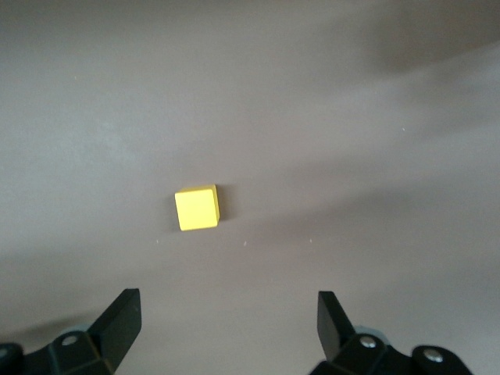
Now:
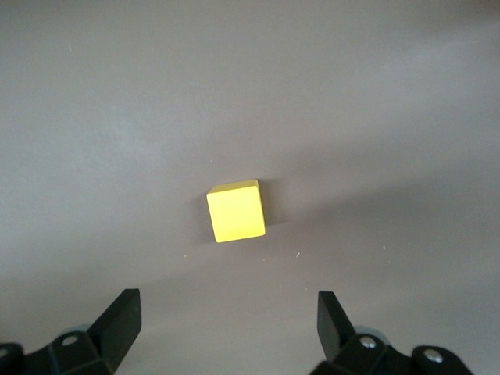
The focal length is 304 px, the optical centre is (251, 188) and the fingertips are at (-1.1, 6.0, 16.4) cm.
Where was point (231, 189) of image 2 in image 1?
[193, 190]
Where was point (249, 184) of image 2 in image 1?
[207, 188]
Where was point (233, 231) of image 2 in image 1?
[193, 223]
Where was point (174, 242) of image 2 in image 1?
[149, 230]
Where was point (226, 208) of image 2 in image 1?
[189, 206]
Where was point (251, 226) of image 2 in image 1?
[207, 219]
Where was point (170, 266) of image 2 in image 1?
[145, 249]
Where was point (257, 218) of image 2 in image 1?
[212, 213]
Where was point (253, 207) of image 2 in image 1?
[209, 205]
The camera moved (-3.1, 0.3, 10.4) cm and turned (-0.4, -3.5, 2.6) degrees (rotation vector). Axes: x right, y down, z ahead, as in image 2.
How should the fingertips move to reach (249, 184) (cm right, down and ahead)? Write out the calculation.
In image 1: (207, 188)
Lens distortion: small
Without the rotation = (207, 188) rotated by (0.4, 3.5, -2.6) degrees = (226, 187)
Shift in x = 226 - 249 = -23 px
Pixels from centre = 226 - 251 = -25 px
Depth = (focal length * move right - pixels from centre * move ahead) / shift = (304 * (-3.1) - (-25) * 10.4) / (-23) = (-942.4 - (-260)) / (-23) = -682.4 / (-23) = 29.7 cm
Right of the camera = (x - centre x) * depth / focal length = (249 - 251) * 29.7 / 304 = -0.2 cm
Down from the camera = (y - centre y) * depth / focal length = (184 - 188) * 29.7 / 304 = -0.4 cm
Offset = (right, down, depth) - fingertips = (-0.2, -0.4, 29.7) - (-1.1, 6.0, 16.4) = (0.9, -6.4, 13.3) cm
If I closed now, would that point be between the fingertips? no
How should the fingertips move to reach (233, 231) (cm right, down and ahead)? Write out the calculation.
In image 1: (193, 223)
Lens distortion: small
Without the rotation = (193, 223) rotated by (0.4, 3.5, -2.6) degrees = (214, 223)
Shift in x = 214 - 233 = -19 px
Pixels from centre = 214 - 251 = -37 px
Depth = (focal length * move right - pixels from centre * move ahead) / shift = (304 * (-3.1) - (-37) * 10.4) / (-19) = (-942.4 - (-384.8)) / (-19) = -557.6 / (-19) = 29.3 cm
Right of the camera = (x - centre x) * depth / focal length = (233 - 251) * 29.3 / 304 = -1.7 cm
Down from the camera = (y - centre y) * depth / focal length = (231 - 188) * 29.3 / 304 = 4.1 cm
Offset = (right, down, depth) - fingertips = (-1.7, 4.1, 29.3) - (-1.1, 6.0, 16.4) = (-0.6, -1.9, 12.9) cm
If I closed now, would that point be between the fingertips? no
